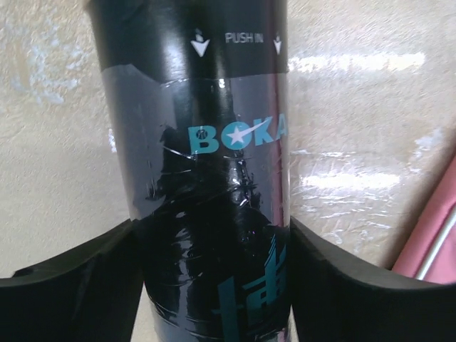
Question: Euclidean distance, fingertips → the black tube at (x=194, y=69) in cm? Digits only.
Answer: 9.0

